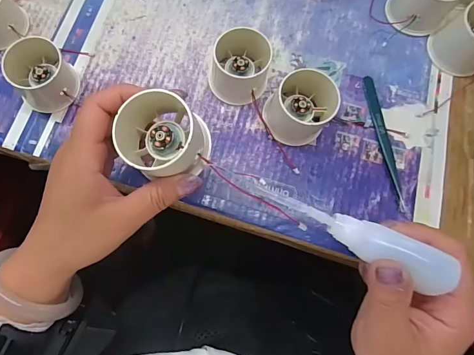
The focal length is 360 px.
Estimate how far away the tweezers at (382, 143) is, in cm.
33.0
